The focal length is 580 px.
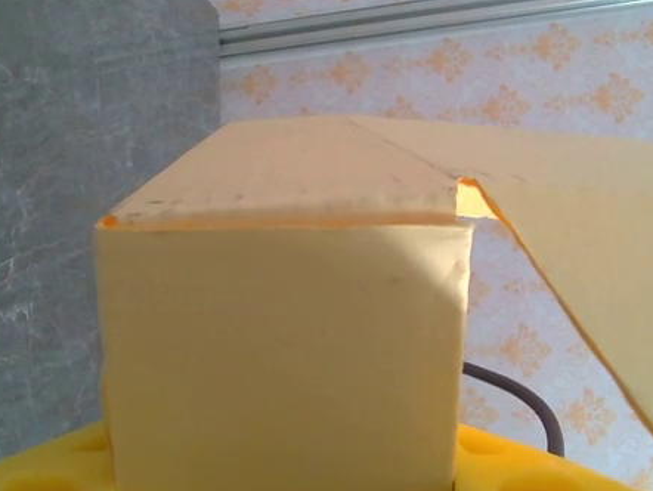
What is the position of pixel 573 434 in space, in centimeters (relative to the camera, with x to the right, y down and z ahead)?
(26.9, 20.6, 66.0)

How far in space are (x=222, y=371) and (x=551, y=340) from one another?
671mm

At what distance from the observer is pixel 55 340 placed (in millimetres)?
378

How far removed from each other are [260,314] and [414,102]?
710 millimetres

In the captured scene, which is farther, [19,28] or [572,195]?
[19,28]

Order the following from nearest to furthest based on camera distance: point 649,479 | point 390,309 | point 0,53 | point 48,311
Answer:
point 390,309 < point 0,53 < point 48,311 < point 649,479

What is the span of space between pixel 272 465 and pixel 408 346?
20mm

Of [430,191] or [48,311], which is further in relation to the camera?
[48,311]

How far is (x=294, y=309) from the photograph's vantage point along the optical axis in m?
0.060

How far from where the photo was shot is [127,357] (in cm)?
6.0

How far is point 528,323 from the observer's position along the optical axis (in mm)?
679

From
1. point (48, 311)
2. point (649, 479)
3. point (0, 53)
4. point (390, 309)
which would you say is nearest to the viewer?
point (390, 309)

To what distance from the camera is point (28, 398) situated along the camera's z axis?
1.150 feet

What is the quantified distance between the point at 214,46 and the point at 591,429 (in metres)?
0.618

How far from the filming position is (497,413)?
67.1cm

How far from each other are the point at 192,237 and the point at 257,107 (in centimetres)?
74.5

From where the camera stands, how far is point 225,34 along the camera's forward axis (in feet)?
2.490

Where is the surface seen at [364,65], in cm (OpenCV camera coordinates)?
(4.8, -23.3, 75.4)

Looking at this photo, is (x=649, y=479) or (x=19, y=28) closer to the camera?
(x=19, y=28)

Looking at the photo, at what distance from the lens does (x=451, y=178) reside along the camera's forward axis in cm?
6.7

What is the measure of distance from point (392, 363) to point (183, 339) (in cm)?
2.2

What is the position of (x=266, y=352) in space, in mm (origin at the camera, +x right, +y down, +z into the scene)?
(-6, 11, 61)

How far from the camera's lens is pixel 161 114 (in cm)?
55.1
